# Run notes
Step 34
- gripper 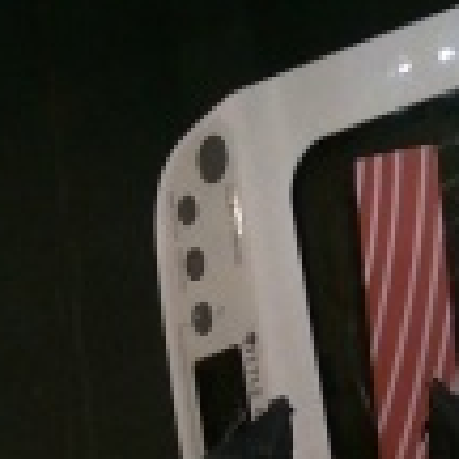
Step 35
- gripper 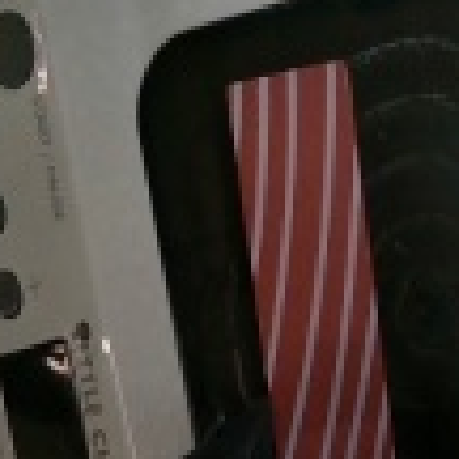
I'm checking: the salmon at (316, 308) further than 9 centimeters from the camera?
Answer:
Yes.
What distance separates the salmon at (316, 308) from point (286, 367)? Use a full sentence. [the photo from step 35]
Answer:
The salmon at (316, 308) and point (286, 367) sit about 1.2 centimeters from each other.
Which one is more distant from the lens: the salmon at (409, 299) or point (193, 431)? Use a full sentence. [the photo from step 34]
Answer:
Of the salmon at (409, 299) and point (193, 431), the one sitting further away is point (193, 431).
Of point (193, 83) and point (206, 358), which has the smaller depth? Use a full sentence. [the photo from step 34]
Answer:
Of point (193, 83) and point (206, 358), the shallower in depth is point (206, 358).
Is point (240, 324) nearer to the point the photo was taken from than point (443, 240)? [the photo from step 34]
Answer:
No.
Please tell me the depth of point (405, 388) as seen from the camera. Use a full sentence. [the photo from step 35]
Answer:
From where the picture was taken, point (405, 388) is about 14.9 centimeters away.
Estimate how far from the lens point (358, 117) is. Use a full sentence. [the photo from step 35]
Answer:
The camera sees point (358, 117) at a depth of 15.4 centimeters.
